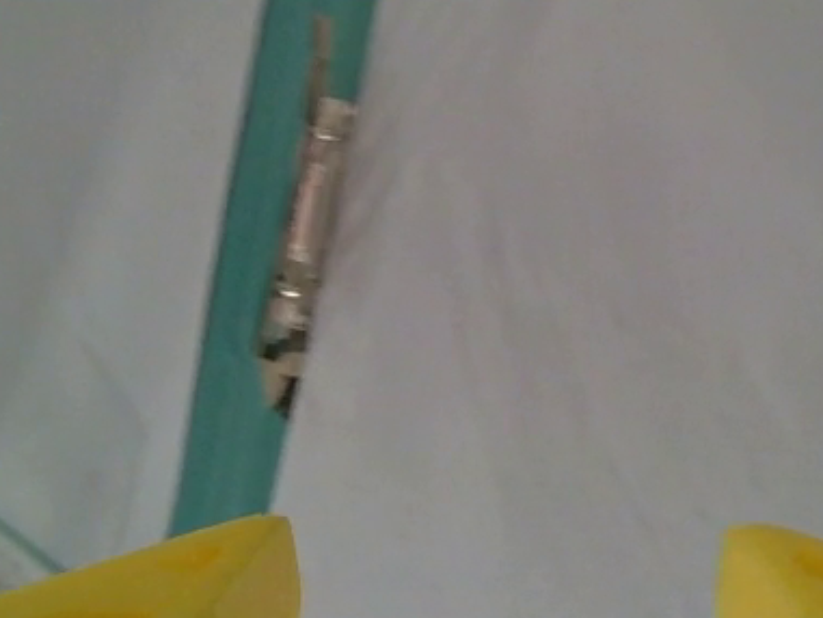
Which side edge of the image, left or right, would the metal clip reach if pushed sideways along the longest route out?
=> right
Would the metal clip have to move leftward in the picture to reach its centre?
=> no
